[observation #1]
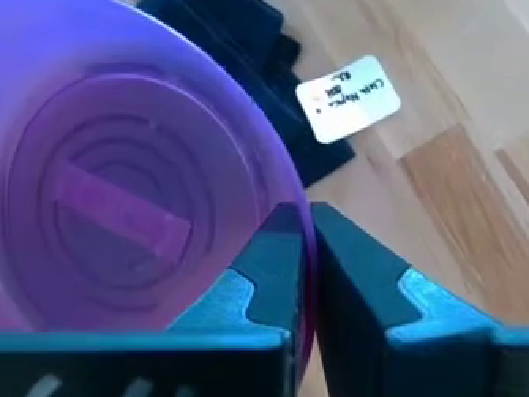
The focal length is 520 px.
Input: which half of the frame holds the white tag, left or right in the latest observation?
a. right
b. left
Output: a.
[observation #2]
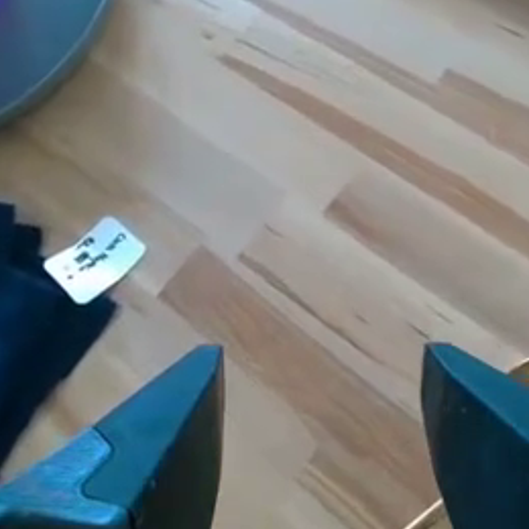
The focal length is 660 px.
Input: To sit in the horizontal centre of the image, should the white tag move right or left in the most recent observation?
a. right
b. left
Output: a.
